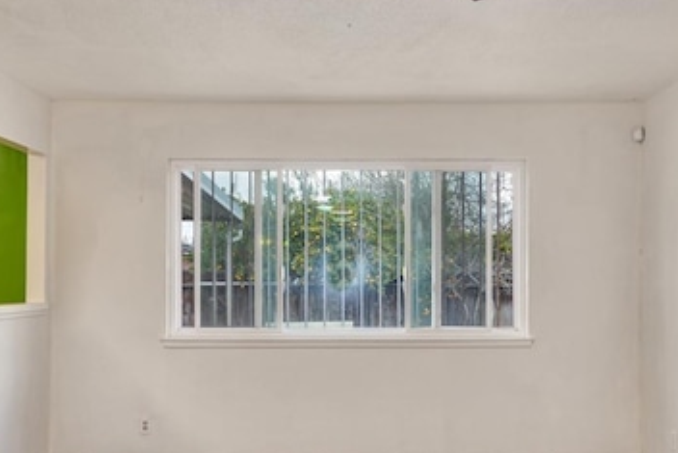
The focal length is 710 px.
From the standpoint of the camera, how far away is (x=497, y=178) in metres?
5.01

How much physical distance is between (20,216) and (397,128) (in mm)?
2673

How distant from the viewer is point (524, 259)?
490 cm

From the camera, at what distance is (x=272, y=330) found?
488 centimetres

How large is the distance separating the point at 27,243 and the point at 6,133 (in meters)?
0.82

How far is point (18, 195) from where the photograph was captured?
4969mm

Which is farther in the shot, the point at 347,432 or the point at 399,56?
the point at 347,432

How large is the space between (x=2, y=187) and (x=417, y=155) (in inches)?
113

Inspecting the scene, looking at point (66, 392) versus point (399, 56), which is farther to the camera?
point (66, 392)

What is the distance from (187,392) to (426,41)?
2.73 meters

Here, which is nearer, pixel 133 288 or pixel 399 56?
pixel 399 56

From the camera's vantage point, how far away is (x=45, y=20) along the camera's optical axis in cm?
341

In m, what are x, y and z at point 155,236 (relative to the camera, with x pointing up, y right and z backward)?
(-0.07, -1.25, -4.86)

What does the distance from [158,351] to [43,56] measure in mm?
1973

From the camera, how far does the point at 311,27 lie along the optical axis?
348cm

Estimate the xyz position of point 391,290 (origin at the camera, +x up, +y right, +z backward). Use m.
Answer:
(-0.45, 0.37, -4.93)

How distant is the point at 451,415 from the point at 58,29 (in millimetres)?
3282

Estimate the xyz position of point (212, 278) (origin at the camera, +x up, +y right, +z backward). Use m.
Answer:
(-0.37, -0.88, -4.97)

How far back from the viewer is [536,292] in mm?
4812

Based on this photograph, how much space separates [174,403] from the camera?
4737 mm

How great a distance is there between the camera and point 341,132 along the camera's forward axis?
4.93 metres
